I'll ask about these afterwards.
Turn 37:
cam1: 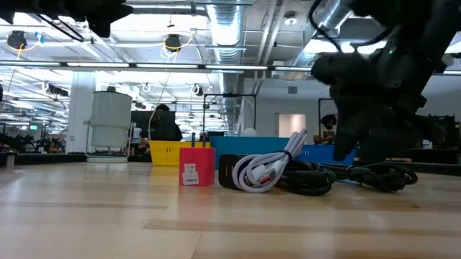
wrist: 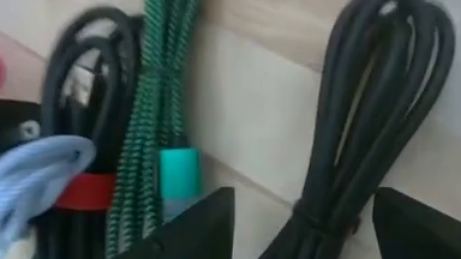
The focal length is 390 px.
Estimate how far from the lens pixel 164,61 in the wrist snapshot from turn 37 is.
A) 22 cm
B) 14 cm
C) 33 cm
B
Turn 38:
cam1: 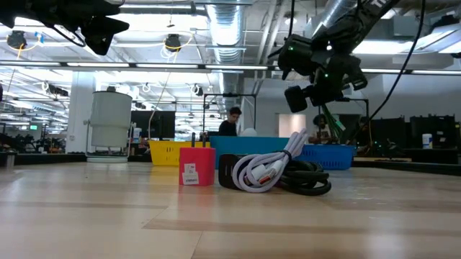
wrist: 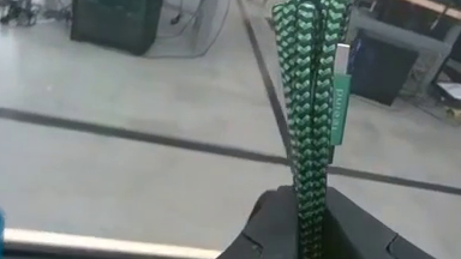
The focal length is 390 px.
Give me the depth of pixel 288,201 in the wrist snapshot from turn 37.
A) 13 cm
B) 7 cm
A
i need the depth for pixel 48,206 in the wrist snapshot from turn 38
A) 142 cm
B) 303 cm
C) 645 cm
A
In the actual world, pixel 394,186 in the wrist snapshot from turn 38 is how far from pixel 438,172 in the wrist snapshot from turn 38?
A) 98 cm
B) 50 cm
B
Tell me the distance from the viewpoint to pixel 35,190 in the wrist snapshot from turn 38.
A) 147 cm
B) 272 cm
A
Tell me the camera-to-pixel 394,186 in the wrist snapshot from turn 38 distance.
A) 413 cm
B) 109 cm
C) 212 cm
C
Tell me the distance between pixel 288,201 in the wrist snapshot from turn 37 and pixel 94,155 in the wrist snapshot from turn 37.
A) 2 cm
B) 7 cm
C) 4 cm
B
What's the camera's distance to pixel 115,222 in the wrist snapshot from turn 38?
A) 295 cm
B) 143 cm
B
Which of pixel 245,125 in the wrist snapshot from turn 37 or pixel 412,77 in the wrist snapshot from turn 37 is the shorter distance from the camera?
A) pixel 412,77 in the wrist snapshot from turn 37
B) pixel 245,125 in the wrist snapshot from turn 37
A
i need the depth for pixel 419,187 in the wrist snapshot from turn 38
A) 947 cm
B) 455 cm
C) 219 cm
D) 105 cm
C
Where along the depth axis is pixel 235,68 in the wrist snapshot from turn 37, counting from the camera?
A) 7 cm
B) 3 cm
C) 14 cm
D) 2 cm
C
